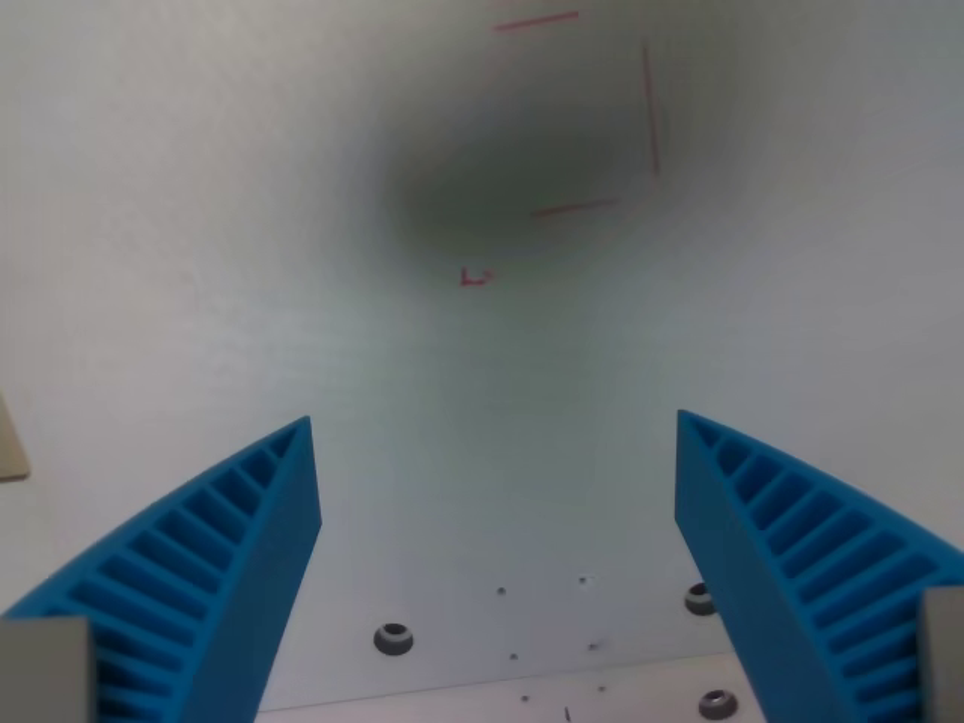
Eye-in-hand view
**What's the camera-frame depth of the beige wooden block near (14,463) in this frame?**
38.4 cm

